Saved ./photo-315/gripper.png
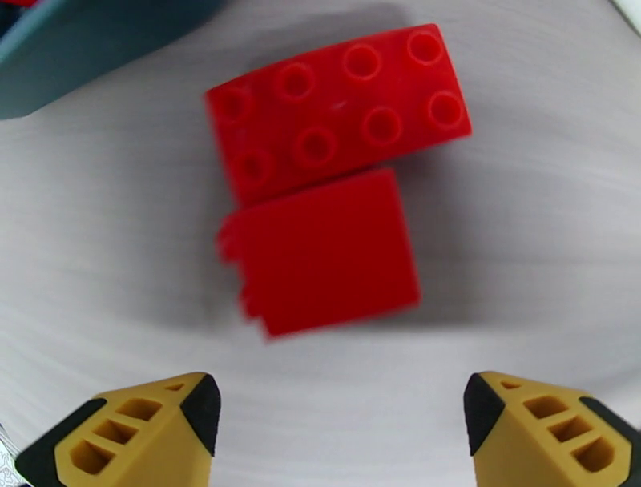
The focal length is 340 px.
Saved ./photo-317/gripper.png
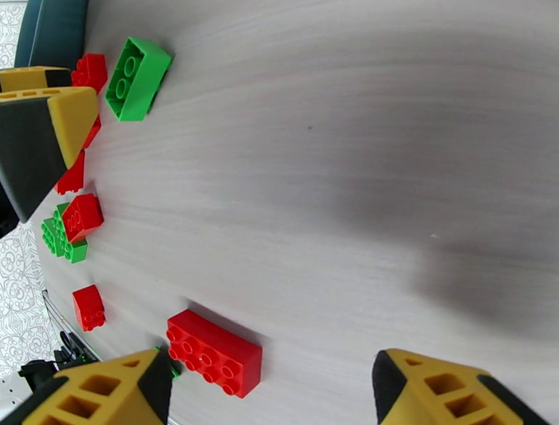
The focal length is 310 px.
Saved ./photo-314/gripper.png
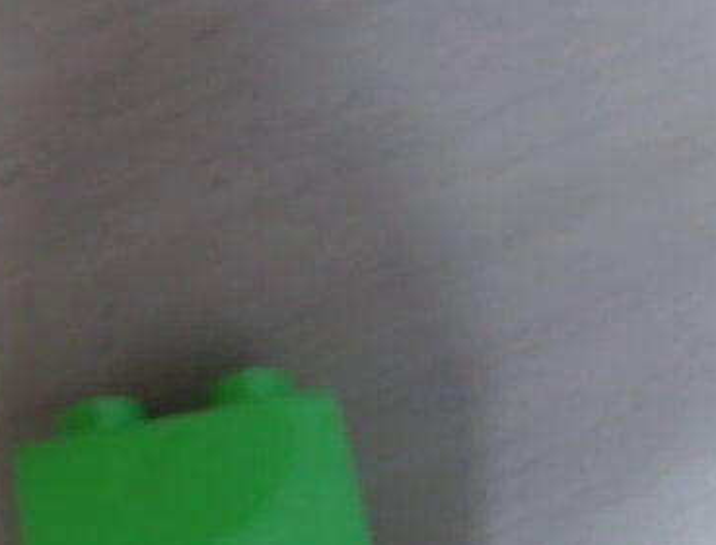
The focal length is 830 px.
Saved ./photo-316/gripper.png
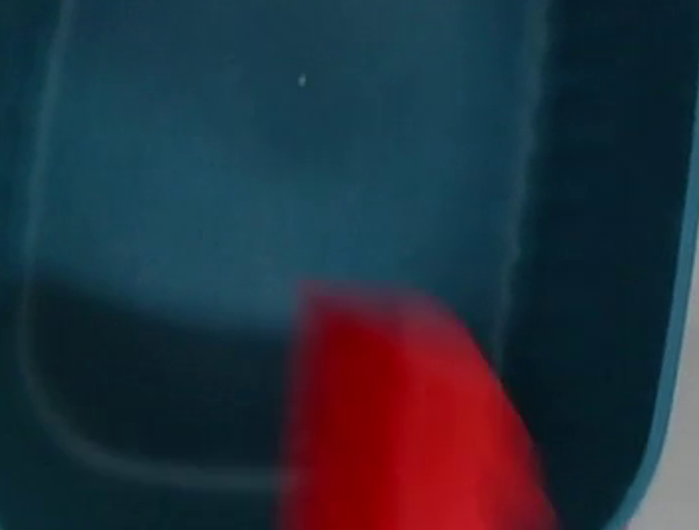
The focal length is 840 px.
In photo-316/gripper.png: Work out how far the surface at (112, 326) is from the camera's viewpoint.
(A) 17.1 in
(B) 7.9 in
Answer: (B) 7.9 in
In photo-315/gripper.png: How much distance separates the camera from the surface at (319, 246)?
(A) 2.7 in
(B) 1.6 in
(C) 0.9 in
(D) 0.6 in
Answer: (A) 2.7 in
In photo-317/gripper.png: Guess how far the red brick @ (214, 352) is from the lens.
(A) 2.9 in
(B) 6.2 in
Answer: (B) 6.2 in
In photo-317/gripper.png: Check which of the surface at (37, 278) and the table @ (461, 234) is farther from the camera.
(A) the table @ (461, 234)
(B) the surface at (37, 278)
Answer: (B) the surface at (37, 278)
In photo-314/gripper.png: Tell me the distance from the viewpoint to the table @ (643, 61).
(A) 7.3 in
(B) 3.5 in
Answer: (B) 3.5 in
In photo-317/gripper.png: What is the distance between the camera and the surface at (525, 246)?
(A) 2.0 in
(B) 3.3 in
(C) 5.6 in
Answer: (B) 3.3 in
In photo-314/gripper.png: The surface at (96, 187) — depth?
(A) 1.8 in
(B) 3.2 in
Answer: (B) 3.2 in
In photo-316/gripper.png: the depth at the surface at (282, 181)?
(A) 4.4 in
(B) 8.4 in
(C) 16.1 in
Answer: (B) 8.4 in
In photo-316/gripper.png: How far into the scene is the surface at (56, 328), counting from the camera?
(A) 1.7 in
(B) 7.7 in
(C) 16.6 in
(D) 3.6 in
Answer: (B) 7.7 in
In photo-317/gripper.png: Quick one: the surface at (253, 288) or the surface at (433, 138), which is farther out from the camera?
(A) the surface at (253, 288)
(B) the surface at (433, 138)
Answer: (A) the surface at (253, 288)
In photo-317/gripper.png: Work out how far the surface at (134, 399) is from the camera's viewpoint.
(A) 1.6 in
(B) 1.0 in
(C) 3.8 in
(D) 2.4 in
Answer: (D) 2.4 in
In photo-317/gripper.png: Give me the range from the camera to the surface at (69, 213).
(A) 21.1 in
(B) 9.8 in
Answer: (B) 9.8 in
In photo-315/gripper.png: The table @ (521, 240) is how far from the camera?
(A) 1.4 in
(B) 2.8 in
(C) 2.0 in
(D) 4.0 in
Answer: (D) 4.0 in
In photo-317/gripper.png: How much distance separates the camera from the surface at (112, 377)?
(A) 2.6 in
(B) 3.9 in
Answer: (A) 2.6 in
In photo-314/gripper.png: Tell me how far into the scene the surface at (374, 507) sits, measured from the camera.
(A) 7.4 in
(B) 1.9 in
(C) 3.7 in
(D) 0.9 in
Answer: (C) 3.7 in
